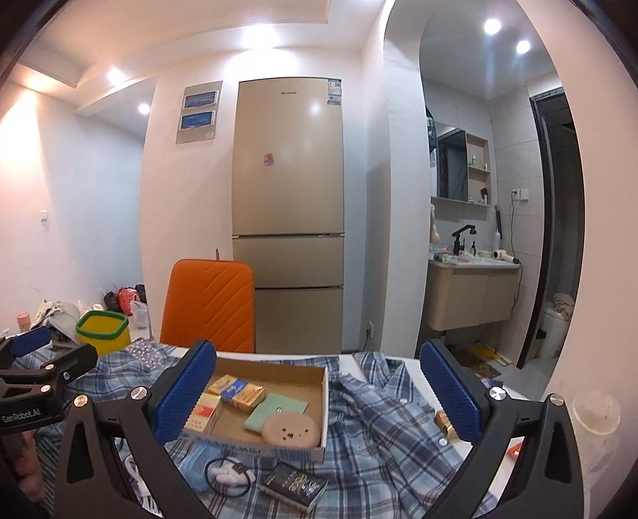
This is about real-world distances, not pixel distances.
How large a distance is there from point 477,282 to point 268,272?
120.2 cm

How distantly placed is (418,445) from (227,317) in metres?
0.61

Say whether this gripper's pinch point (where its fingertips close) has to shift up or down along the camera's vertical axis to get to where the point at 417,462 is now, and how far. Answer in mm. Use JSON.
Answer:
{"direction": "down", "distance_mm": 194}

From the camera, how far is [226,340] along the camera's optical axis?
683 millimetres

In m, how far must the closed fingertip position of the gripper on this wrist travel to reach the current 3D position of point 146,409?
0.09

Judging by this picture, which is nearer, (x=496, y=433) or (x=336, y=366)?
(x=496, y=433)

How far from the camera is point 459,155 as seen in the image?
1.48m

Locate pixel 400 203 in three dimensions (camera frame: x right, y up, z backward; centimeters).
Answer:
(41.3, 33.3, -116.4)

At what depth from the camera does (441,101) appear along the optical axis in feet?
4.75

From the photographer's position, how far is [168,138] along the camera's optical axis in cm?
136.1

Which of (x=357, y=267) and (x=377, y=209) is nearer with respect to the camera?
(x=377, y=209)

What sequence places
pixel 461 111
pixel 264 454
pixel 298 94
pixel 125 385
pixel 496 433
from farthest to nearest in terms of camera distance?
pixel 461 111, pixel 298 94, pixel 125 385, pixel 264 454, pixel 496 433

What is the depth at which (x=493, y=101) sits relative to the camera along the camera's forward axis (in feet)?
4.47

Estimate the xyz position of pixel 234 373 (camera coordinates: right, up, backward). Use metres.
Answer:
(-0.158, -0.196, -0.413)

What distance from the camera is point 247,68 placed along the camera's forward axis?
4.268 ft

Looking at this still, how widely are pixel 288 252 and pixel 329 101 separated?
75.9cm

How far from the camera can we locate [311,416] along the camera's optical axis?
33.0 cm

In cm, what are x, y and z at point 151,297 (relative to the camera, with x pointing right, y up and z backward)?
(-130.9, -22.1, -158.3)

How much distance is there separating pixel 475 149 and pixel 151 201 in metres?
2.53

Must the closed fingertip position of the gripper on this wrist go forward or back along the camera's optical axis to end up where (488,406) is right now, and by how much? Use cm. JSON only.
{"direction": "back", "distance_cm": 7.4}

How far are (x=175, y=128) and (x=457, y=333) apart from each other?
9.056 feet

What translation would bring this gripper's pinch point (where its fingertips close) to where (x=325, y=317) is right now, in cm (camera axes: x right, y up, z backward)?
(3.3, -19.5, -103.4)

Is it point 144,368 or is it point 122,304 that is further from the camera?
point 122,304

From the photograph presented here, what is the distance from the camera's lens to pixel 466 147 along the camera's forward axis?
146.7 centimetres

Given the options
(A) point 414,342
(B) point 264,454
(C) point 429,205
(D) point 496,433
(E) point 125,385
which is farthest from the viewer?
(A) point 414,342

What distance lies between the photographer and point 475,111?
1.47 m

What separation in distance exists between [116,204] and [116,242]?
0.49 metres
